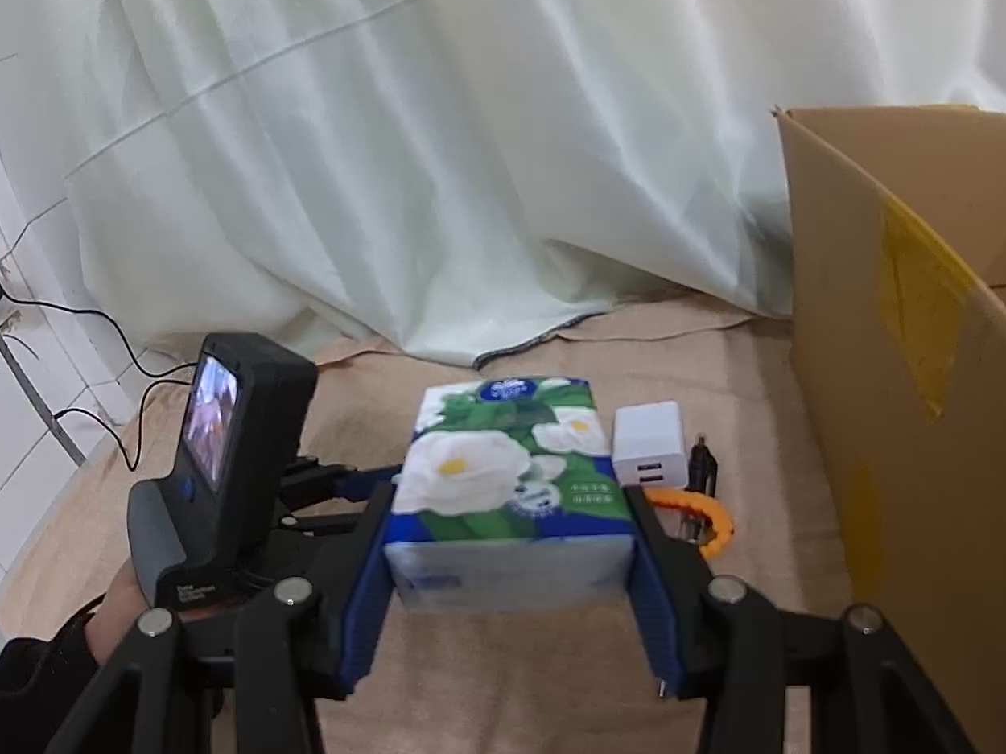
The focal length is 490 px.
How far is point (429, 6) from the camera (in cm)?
29.7
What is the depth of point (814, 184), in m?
0.174
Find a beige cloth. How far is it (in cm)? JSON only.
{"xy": [505, 741], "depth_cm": 16.6}
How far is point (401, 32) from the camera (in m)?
0.309
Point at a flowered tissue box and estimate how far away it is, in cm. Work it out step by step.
Position in the image: (509, 512)
Endpoints: (394, 499), (620, 489)
Apparent size = sqrt((620 - 394)^2 + (499 - 489)^2) = 226 px
Physical size: about 5.1 cm
Distance from the camera = focal length * physical size / apparent size = 490 * 5.1 / 226 = 11.1 cm
